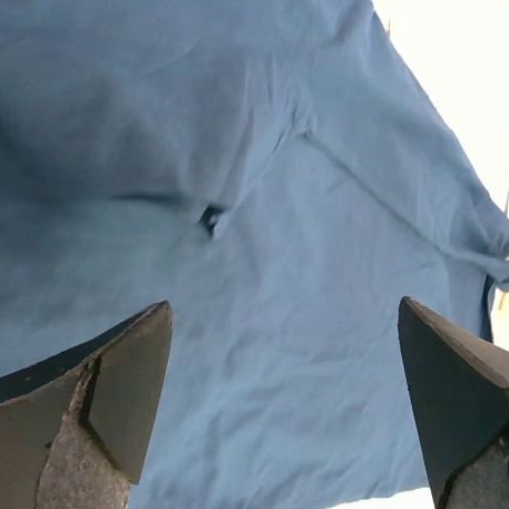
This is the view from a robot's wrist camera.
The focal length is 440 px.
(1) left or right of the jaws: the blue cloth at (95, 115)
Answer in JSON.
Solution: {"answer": "left"}
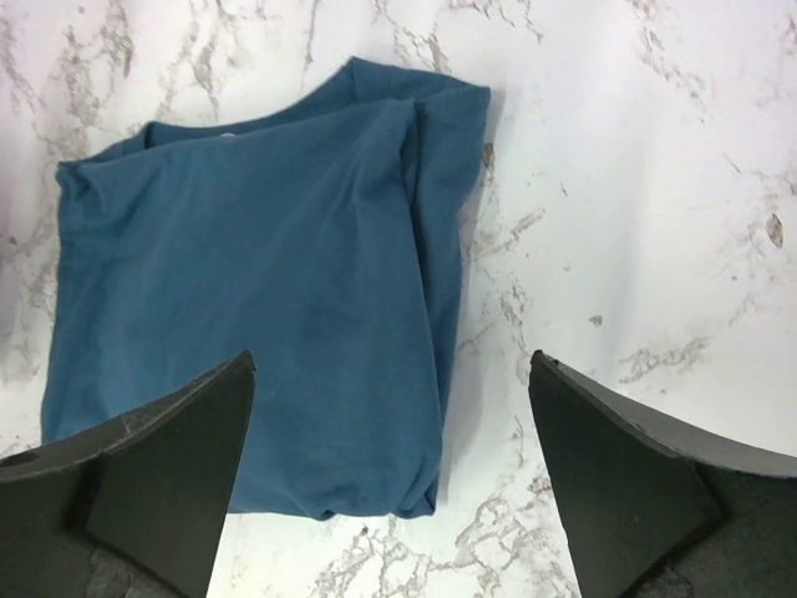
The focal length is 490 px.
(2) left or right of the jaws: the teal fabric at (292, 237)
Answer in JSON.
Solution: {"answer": "left"}
